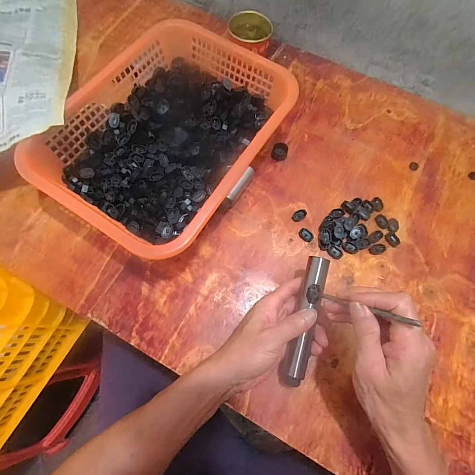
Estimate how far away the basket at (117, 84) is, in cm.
41.7
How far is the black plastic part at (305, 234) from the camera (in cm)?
41.8
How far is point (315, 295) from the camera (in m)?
0.33
